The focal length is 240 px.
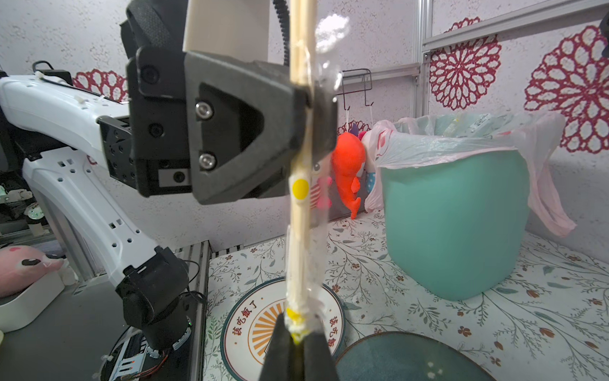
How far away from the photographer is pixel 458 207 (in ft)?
1.13

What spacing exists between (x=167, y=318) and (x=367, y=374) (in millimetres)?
301

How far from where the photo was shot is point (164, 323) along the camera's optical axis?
1.195 feet

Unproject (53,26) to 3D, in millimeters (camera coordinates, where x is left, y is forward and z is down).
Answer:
(513, 478, -311)

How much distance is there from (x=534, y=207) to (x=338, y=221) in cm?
43.6

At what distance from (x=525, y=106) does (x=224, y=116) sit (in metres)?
0.70

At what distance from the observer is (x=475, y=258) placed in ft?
1.24

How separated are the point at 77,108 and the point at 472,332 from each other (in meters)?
0.58

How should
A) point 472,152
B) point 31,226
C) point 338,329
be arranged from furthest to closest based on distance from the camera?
1. point 31,226
2. point 338,329
3. point 472,152

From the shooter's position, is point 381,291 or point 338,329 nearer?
point 338,329

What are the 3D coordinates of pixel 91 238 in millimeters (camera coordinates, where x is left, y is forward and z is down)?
(303, 333, 64)

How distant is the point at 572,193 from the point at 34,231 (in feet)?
5.29

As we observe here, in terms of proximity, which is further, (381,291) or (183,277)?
(381,291)

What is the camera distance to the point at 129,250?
0.34 meters

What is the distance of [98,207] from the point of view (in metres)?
0.34

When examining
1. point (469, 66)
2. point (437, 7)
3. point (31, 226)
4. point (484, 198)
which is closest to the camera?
point (484, 198)

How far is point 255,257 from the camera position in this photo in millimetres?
600

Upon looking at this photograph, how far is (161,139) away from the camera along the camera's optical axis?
11.2cm

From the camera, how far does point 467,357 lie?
0.30 meters

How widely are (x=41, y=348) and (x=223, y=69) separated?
25.45 inches

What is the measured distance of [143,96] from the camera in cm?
10.4

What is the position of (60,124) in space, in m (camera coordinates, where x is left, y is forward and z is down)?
(0.280, 0.268, -0.070)
